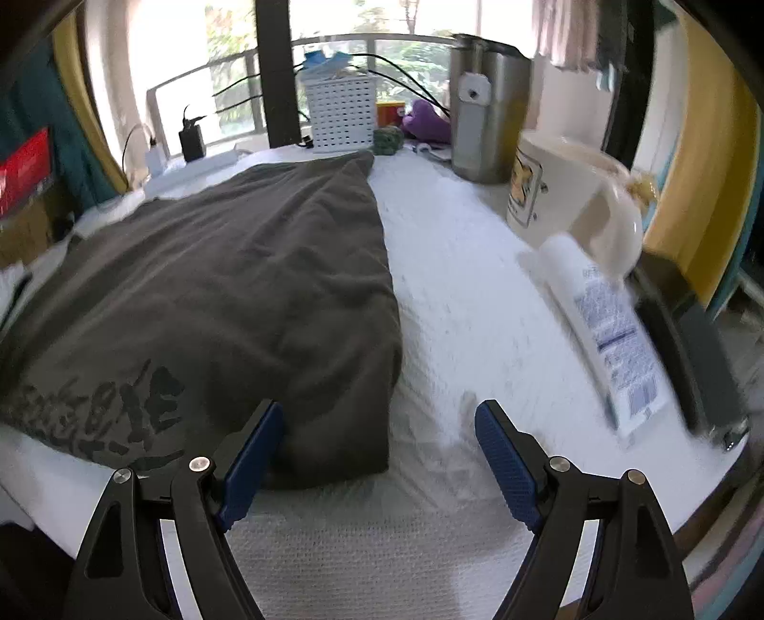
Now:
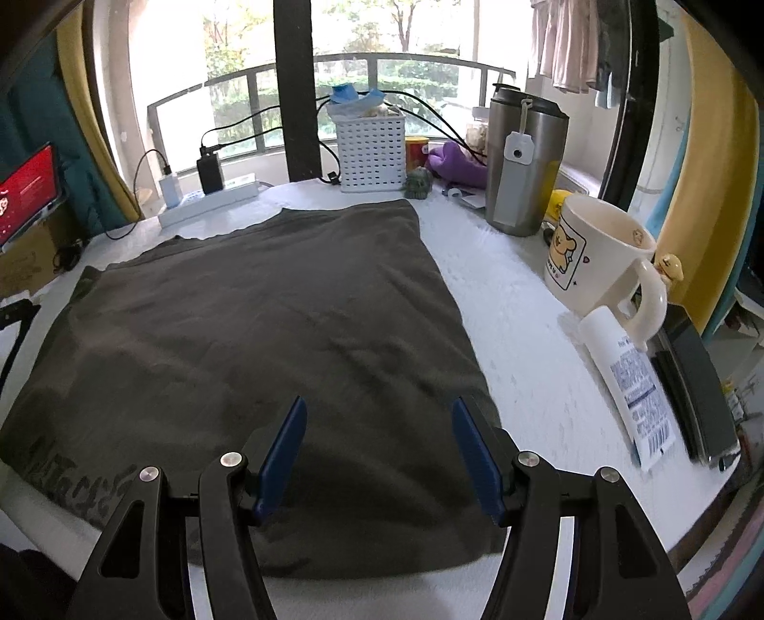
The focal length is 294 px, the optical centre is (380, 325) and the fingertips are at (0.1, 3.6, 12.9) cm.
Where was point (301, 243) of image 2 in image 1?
[259, 190]
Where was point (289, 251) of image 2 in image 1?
[246, 199]
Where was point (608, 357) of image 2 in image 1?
[570, 289]
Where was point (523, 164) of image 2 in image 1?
[480, 105]
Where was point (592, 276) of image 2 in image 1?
[554, 208]
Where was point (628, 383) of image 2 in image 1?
[597, 320]
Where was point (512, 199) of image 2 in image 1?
[471, 141]
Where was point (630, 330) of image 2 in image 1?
[600, 263]
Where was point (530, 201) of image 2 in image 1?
[496, 145]
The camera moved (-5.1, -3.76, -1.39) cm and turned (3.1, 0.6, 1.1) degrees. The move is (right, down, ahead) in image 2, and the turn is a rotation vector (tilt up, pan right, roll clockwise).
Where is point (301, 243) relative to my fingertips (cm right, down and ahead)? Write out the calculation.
In image 1: (259, 190)
Lens distortion: too large to triangulate
Depth ≈ 29.0 cm
Right of the camera ≈ -8.2 cm
Down from the camera ≈ -8.5 cm
From the fingertips = (right, down, depth) - fingertips = (-8.2, -8.5, 29.0) - (0.1, 3.6, 12.9) = (-8.3, -12.1, 16.1) cm
Between the fingers? no
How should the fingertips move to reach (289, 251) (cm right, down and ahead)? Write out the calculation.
In image 1: (246, 199)
Lens distortion: too large to triangulate
Depth ≈ 28.3 cm
Right of the camera ≈ -9.3 cm
Down from the camera ≈ -7.5 cm
From the fingertips = (right, down, depth) - fingertips = (-9.3, -7.5, 28.3) - (0.1, 3.6, 12.9) = (-9.4, -11.1, 15.4) cm
Between the fingers? no
